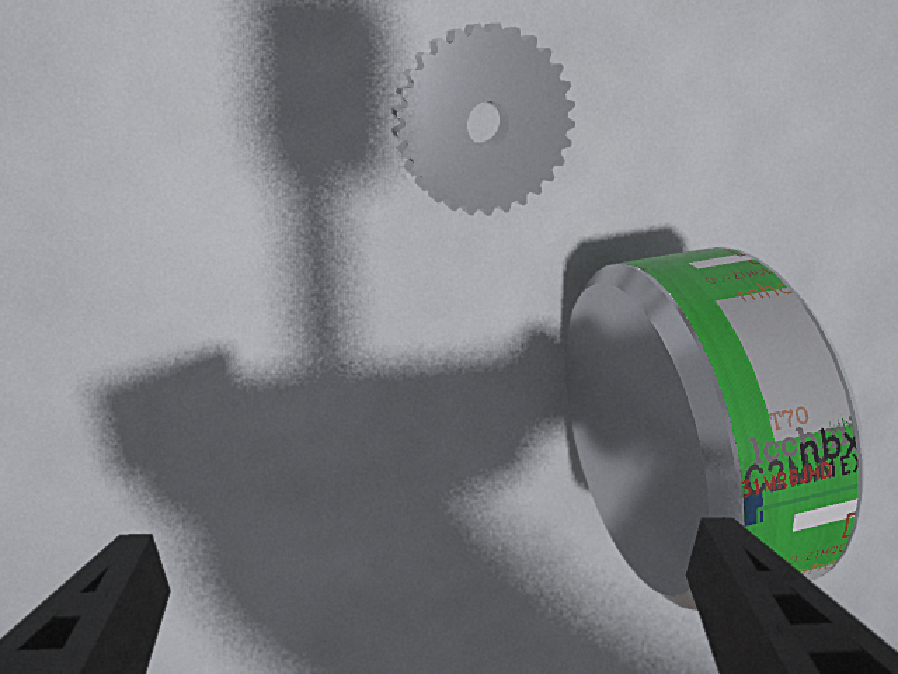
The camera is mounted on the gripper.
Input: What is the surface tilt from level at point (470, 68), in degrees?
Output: 0°
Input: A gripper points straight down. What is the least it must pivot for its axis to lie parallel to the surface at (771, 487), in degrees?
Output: 78°
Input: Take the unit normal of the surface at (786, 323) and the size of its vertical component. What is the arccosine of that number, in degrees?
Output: 58°
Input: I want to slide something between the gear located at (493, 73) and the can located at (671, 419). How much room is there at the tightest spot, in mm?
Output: 25 mm
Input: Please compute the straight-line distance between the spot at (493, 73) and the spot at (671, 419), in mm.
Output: 90 mm
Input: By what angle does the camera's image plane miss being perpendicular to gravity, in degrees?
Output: 26°
